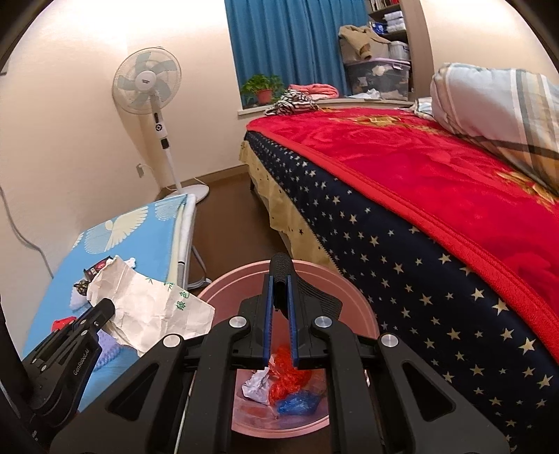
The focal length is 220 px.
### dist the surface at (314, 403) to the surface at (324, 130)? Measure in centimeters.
58.5

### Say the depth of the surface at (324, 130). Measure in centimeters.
45.4

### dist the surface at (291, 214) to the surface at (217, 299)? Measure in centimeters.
23.0

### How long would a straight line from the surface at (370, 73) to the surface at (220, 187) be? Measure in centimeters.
186.3

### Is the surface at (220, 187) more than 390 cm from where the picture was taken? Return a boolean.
False

